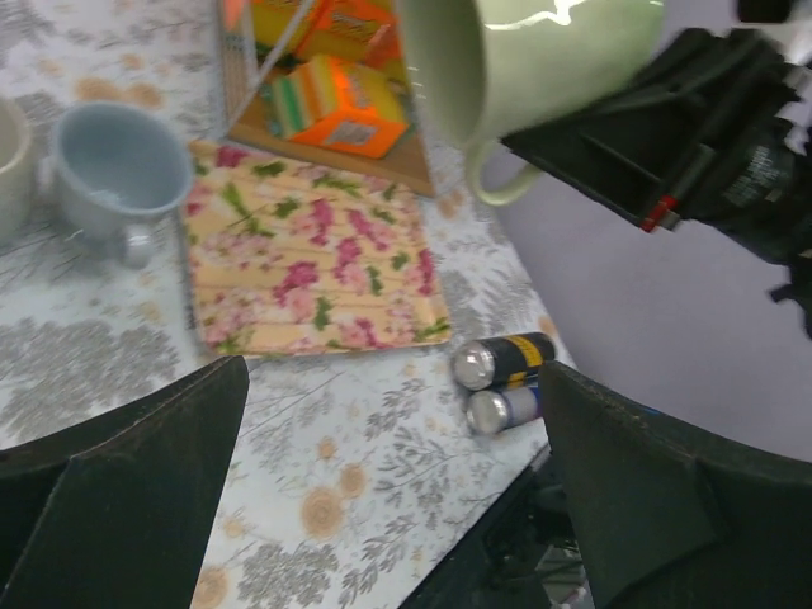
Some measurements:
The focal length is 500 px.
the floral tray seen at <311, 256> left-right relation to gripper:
left
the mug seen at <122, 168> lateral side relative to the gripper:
left
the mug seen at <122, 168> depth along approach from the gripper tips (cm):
22
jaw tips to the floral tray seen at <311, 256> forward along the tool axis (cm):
29
